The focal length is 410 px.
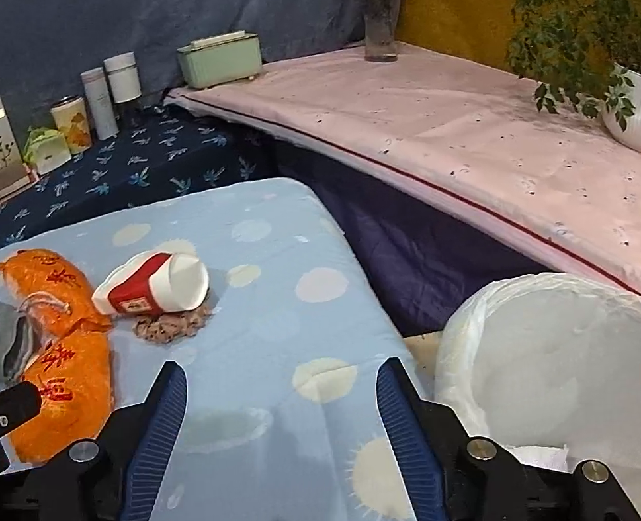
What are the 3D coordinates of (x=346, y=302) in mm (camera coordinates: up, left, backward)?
(-37, -23, -360)

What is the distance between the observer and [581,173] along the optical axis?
47.5 centimetres

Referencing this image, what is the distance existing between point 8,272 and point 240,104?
569 mm

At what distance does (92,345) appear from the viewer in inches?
11.44

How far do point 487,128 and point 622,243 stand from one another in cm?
32.4

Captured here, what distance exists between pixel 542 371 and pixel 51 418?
467mm

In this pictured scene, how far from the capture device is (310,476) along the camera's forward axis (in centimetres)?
23.5

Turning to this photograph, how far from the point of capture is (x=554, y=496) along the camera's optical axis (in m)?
0.07

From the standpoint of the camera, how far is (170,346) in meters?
0.33

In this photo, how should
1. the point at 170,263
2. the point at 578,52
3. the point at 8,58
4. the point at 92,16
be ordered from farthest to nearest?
the point at 92,16 > the point at 8,58 > the point at 578,52 > the point at 170,263

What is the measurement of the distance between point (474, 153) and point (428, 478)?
521 millimetres

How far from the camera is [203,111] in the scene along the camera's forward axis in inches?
33.81

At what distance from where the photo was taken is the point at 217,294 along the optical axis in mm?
381

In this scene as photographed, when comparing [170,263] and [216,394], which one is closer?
[216,394]

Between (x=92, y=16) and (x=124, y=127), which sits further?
(x=124, y=127)

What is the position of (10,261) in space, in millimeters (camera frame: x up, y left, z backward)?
(0, 301, -318)

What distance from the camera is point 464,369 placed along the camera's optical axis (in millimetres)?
277
